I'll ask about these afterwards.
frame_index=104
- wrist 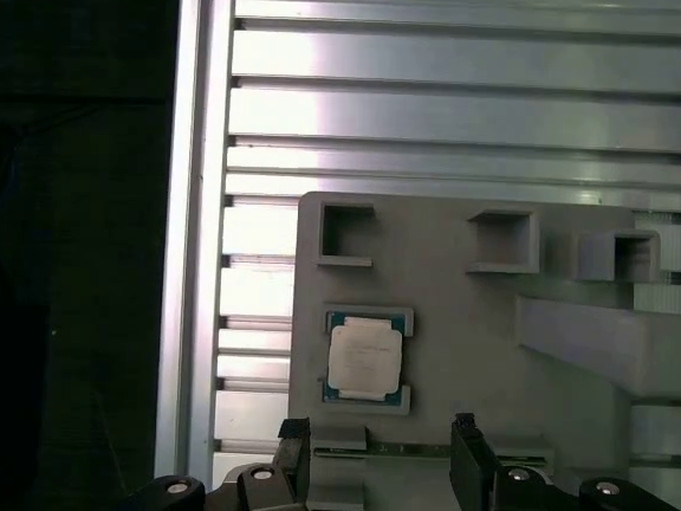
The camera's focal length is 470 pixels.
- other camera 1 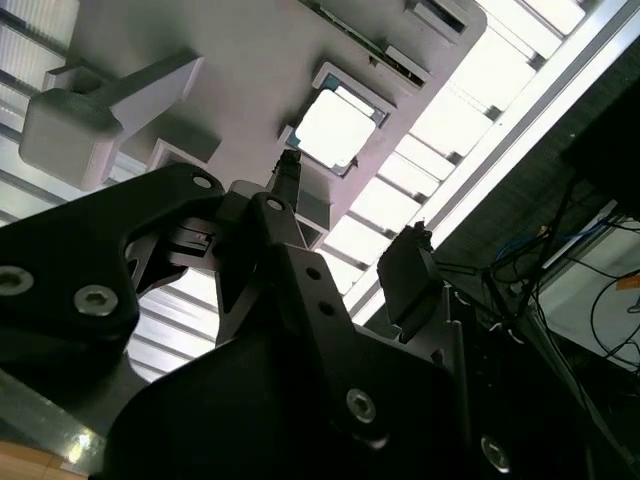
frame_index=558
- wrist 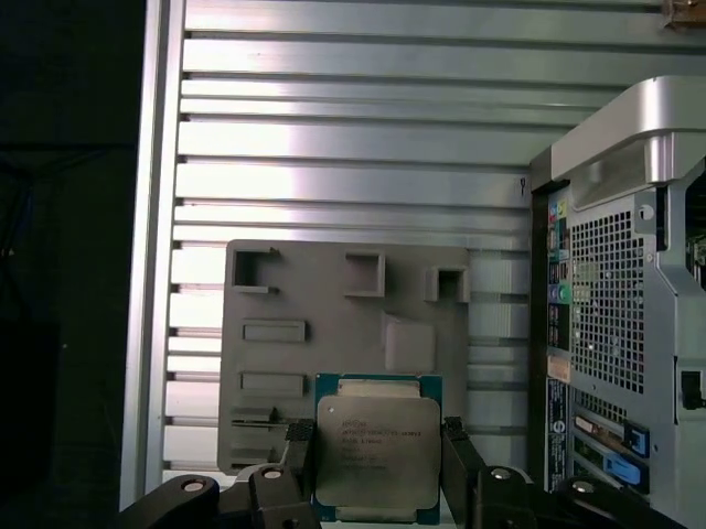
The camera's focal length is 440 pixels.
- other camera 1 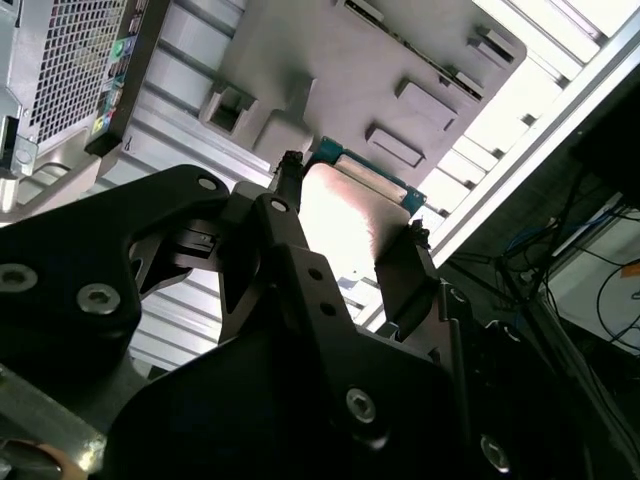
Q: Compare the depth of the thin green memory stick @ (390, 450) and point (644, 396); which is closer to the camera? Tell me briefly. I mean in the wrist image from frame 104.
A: Closer: point (644, 396)
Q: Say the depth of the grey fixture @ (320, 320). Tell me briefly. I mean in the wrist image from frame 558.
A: Roughly 15.4 inches from the viewpoint.
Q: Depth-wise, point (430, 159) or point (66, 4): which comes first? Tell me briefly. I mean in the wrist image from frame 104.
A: Point (430, 159) is in front.
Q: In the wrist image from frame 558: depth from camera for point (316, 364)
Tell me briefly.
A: It's about 15.3 inches away.
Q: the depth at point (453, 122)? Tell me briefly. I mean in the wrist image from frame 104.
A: I'd estimate 12.2 inches.
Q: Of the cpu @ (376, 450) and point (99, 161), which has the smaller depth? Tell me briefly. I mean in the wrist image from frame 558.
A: The cpu @ (376, 450), it seems.
